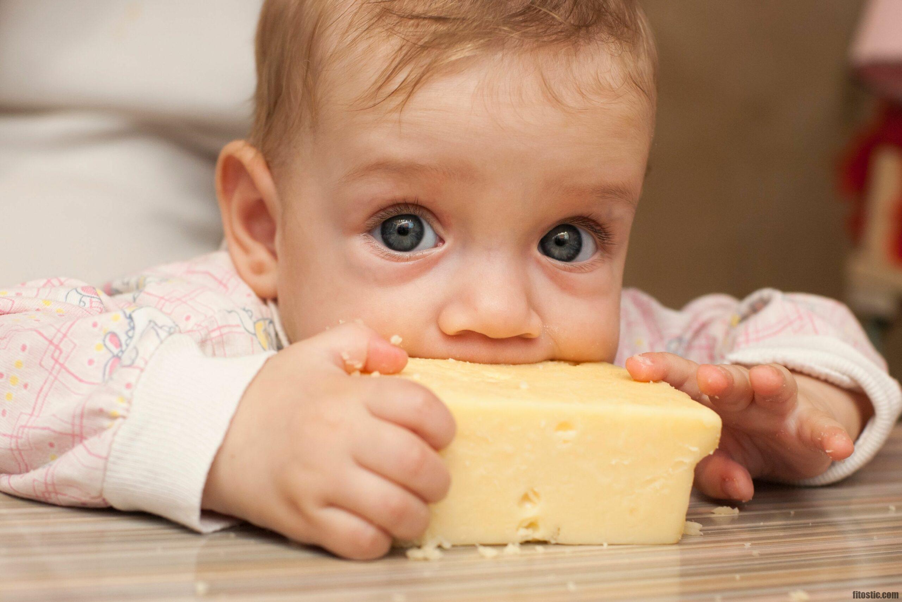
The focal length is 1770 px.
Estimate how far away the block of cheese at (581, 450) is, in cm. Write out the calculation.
Edges: (401, 372), (719, 440)
Physical size ≈ 7.0 cm
Size in pixels = √((719 − 401)² + (440 − 372)²) = 325 px
Distance = focal length × physical size ÷ size in pixels = 1770 × 7.0 ÷ 325 = 38.1 cm
